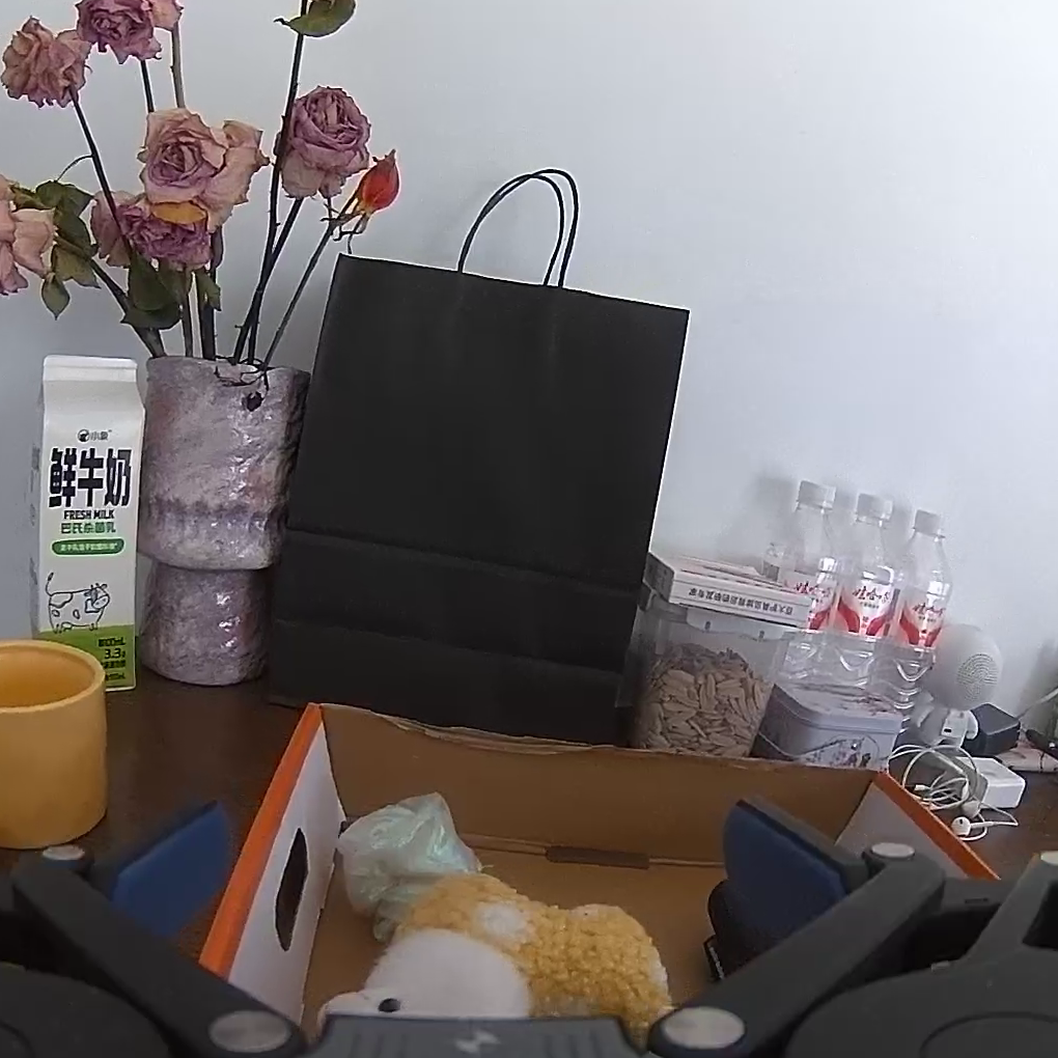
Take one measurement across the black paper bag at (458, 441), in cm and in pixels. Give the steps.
Real size ≈ 24.6 cm
Opposite edges: (307, 415), (660, 477)
Size in pixels = √((660 − 307)² + (477 − 415)²) = 358 px
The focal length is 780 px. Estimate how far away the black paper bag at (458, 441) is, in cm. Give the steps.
Distance = focal length × real size / size in pixels = 780 × 24.6 / 358 = 53.6 cm
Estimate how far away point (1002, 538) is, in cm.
64.8
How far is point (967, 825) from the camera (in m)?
0.48
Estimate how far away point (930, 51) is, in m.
0.52
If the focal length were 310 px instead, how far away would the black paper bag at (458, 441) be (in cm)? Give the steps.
Distance = focal length × real size / size in pixels = 310 × 24.6 / 358 = 21.3 cm
